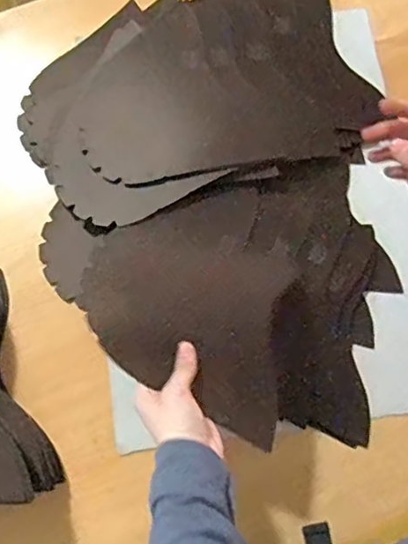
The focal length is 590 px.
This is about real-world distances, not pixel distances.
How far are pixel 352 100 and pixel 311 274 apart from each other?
0.780 feet

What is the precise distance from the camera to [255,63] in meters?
0.710

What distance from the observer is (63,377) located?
0.678m

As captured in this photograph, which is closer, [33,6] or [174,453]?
[174,453]

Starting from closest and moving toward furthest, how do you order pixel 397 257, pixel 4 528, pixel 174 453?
pixel 174 453, pixel 4 528, pixel 397 257

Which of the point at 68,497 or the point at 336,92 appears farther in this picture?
the point at 336,92

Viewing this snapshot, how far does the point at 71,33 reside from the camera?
768mm

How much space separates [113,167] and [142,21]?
8.07 inches

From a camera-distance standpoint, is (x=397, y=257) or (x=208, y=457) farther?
(x=397, y=257)

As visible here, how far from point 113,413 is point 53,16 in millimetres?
524

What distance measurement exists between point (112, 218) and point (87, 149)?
90mm

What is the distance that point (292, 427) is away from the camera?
0.670m

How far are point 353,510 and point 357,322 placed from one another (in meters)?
0.207

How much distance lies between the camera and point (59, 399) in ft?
2.207

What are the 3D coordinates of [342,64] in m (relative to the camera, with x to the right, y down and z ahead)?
(0.182, -0.273, 0.760)

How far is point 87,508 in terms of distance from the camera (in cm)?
66.0

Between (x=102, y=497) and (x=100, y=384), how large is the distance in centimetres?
12.2

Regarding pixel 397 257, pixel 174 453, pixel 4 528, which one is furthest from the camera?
pixel 397 257

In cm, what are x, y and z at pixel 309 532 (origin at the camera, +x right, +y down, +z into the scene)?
(9.5, 23.2, 53.5)

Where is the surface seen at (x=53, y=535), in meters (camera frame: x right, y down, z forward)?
(-0.161, 0.282, 0.644)

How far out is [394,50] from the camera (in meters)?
0.806

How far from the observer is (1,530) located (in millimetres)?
636

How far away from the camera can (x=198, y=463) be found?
483mm
